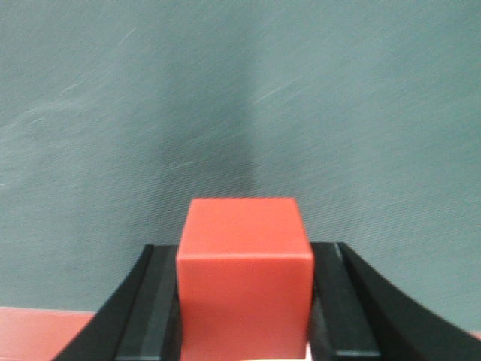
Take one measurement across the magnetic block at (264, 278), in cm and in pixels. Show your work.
True size ≈ 3.6 cm
Edges: (178, 280), (312, 278)
Size in pixels = sqrt((312 - 178)^2 + (280 - 278)^2) = 134 px
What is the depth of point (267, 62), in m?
0.24
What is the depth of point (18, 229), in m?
0.23
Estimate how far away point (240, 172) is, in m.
0.23
